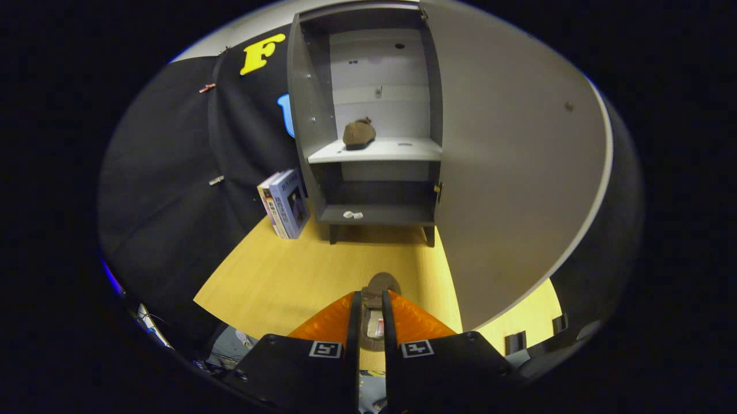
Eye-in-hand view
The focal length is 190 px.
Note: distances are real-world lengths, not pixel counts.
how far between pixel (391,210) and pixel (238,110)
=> Close to 0.894 m.
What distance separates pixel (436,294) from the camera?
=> Somewhere near 0.427 m.
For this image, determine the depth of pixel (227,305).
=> 0.381 m.
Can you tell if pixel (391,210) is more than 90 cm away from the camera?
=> nope
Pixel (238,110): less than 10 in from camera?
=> nope
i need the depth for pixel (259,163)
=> Approximately 0.749 m.
